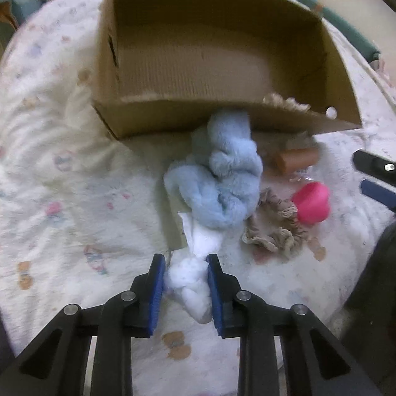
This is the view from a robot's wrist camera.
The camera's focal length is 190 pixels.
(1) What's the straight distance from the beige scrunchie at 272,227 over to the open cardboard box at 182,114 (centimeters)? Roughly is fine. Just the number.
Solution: 13
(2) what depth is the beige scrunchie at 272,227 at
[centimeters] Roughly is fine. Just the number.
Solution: 17
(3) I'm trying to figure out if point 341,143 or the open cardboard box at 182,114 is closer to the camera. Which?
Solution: open cardboard box at 182,114
